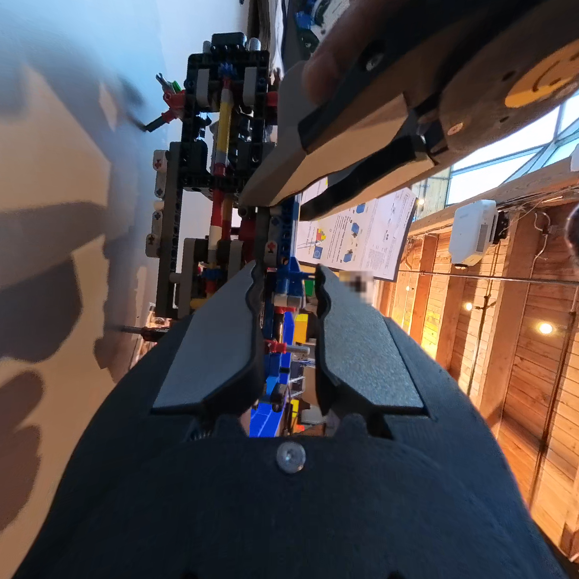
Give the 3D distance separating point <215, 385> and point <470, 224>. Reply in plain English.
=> Looks like 3641 mm.
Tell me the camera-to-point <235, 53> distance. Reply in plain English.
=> Point <235, 53> sits about 153 mm away.
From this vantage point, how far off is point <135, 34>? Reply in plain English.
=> I'd say 159 mm.
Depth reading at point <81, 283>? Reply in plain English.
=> It's about 141 mm away.
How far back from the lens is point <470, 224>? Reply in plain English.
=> 2881 mm.
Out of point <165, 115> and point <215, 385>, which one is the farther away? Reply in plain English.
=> I'd go with point <165, 115>.
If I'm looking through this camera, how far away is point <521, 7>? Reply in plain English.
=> Roughly 67 mm from the viewpoint.
